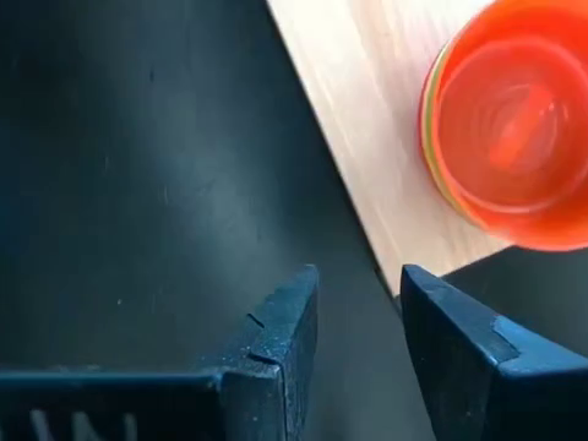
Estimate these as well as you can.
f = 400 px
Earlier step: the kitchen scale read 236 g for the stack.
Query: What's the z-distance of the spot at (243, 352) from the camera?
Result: 0.063 m.
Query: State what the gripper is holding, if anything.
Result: The gripper's jaws are apart and holding nothing.
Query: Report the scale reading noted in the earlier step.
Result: 236 g
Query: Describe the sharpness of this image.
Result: Somewhat soft and blurry.
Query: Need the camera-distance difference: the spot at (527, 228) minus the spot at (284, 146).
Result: -0.100 m.
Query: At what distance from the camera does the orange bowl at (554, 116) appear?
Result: 0.210 m.
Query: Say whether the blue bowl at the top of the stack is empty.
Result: The top bowl is orange, not blue.
